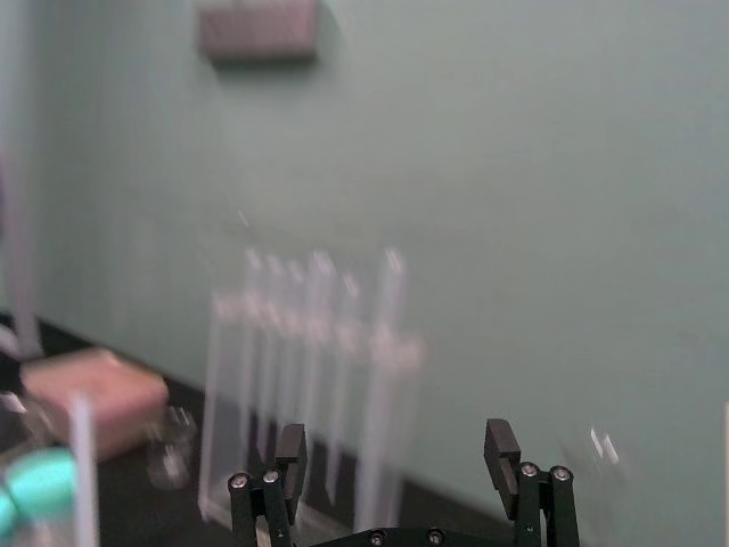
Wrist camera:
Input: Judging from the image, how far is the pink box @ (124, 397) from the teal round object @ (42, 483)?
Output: 0.244 metres.
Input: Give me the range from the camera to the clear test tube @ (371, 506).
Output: 0.294 metres.
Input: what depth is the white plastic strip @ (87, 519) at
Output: 0.167 metres.
